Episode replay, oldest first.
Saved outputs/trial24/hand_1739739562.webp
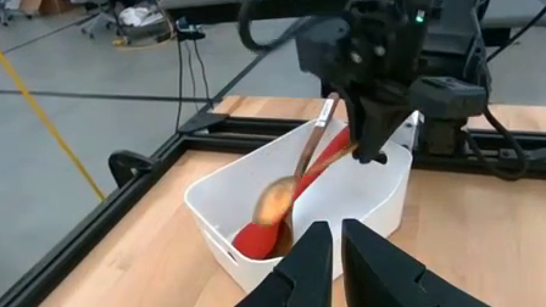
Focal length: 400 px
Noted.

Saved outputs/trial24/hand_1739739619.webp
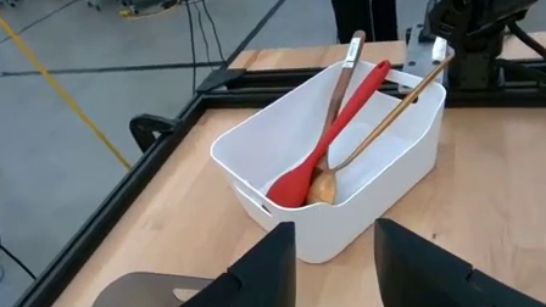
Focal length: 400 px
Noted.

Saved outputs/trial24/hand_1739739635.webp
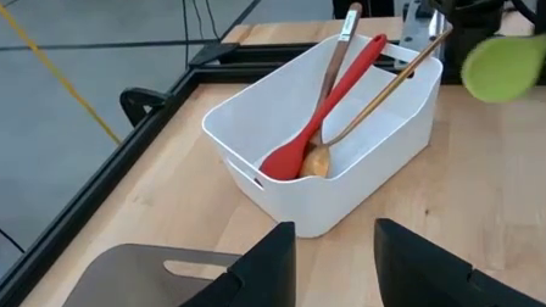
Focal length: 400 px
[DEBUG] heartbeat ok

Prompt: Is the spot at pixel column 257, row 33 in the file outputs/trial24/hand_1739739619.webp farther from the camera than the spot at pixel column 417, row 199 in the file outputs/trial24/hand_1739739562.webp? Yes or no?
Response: yes

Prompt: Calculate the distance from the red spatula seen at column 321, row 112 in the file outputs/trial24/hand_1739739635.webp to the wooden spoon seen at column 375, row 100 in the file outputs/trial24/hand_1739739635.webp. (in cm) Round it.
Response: about 5 centimeters

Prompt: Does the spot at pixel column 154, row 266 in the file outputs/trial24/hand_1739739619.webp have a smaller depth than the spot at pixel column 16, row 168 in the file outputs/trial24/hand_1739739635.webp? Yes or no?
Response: yes

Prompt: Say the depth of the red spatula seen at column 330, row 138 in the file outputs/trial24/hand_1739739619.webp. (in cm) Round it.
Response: about 37 centimeters

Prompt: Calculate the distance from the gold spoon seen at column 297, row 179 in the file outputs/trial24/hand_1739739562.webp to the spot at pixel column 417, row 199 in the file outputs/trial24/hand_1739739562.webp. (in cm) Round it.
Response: about 14 centimeters

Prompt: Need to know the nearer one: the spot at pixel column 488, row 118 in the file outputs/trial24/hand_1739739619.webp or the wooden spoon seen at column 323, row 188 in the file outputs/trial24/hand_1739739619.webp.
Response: the wooden spoon seen at column 323, row 188 in the file outputs/trial24/hand_1739739619.webp

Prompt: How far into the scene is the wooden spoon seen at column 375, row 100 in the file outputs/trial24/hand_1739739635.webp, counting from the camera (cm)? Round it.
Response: about 35 centimeters

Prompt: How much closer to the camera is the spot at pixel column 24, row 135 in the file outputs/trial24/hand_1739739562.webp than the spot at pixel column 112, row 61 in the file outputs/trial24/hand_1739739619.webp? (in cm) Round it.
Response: 56 centimeters

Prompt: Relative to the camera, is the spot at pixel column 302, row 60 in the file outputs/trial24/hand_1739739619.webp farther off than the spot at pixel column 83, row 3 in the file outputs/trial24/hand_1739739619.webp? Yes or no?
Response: no

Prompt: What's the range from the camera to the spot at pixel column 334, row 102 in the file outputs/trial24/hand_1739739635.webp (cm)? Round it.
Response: about 36 centimeters

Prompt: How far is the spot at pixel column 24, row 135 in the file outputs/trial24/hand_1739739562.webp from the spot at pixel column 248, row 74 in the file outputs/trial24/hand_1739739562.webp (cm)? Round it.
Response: about 165 centimeters

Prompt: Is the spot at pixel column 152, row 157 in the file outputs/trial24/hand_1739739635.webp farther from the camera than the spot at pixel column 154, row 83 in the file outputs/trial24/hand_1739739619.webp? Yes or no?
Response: no

